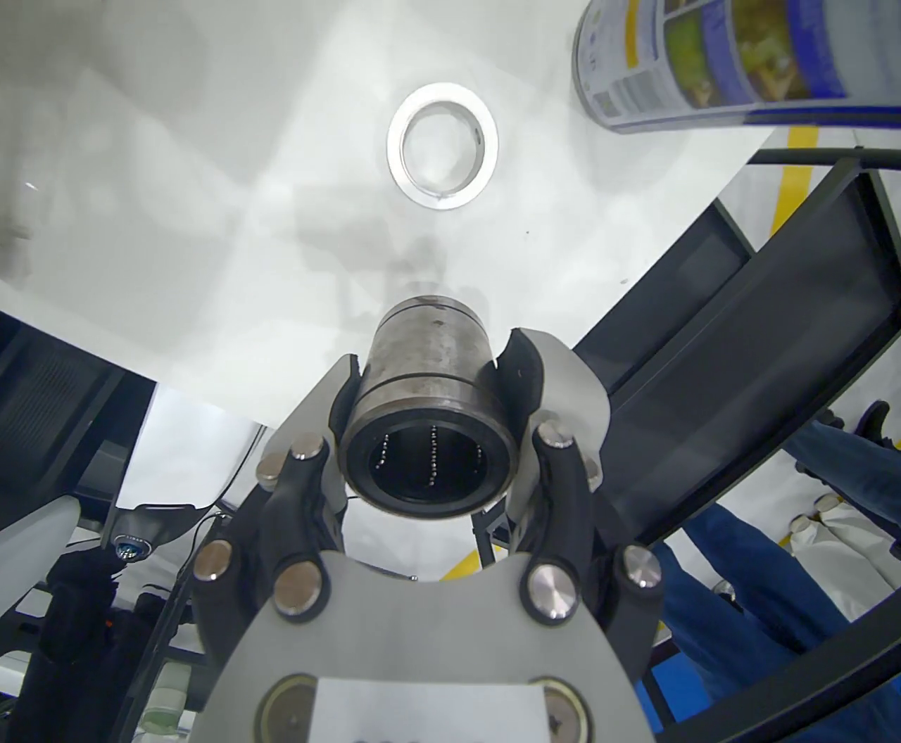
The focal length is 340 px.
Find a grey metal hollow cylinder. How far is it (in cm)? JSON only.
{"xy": [424, 359], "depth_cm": 9.9}
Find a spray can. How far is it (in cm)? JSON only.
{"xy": [649, 62], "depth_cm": 9.6}
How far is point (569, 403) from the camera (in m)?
0.091
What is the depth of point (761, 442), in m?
0.586
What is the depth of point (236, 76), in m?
0.127
